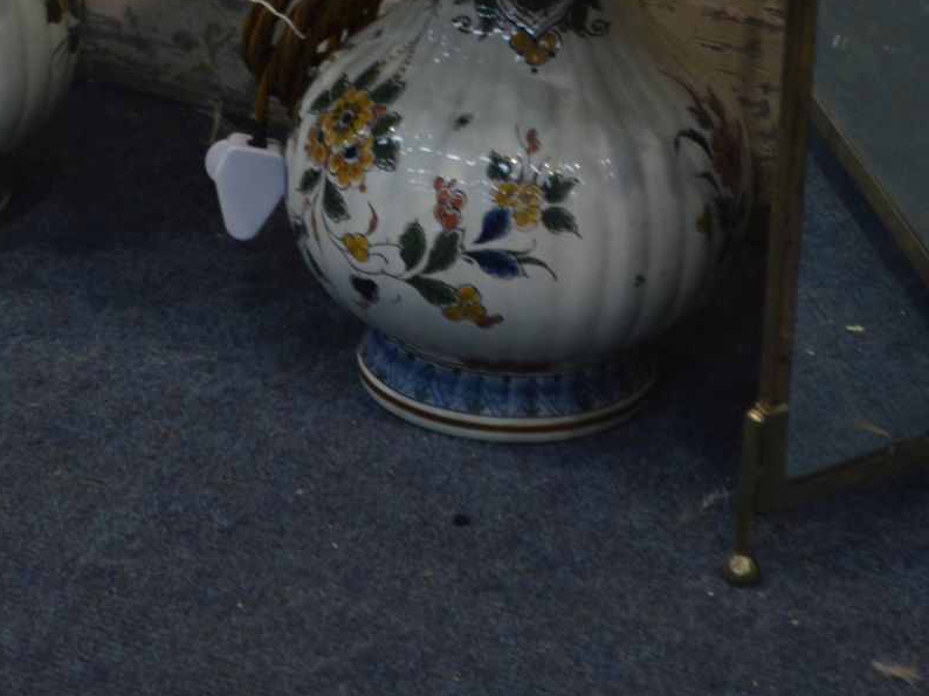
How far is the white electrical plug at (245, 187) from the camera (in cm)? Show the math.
Edge pixels: (244, 133), (244, 242)
Real size ~ 5.0 cm
Size in the image = 242 - 133 = 109 px
Focal length ~ 4780 px
Depth = focal length * real size / size in the image = 4780 * 5.0 / 109 = 219.3 cm
